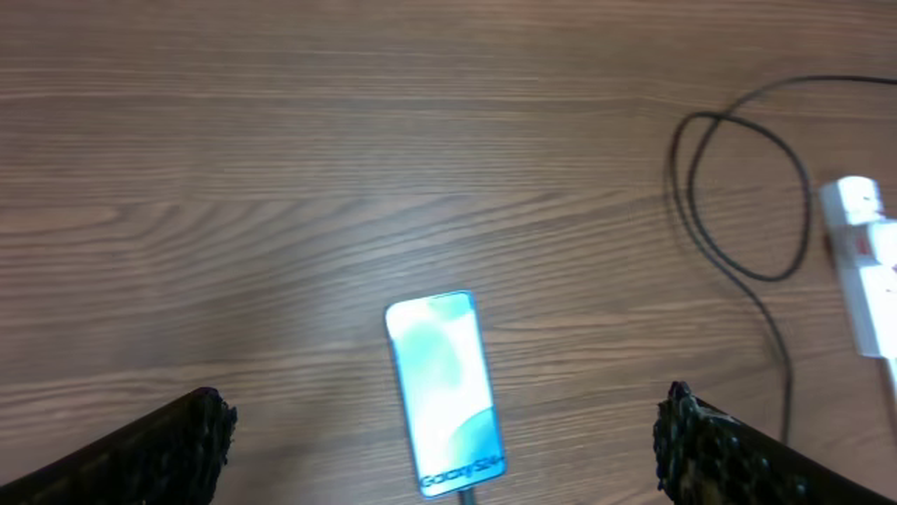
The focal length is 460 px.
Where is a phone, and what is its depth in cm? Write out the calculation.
Pixel: (430, 323)
Endpoints: (404, 402), (489, 385)
Apparent size = √((489 − 404)² + (402 − 385)²) = 87 px
Actual size ≈ 7.3 cm
Depth = focal length × actual size ÷ apparent size = 460 × 7.3 ÷ 87 = 38.6 cm
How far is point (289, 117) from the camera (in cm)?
38.6
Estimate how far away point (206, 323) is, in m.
0.345
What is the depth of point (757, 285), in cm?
49.5
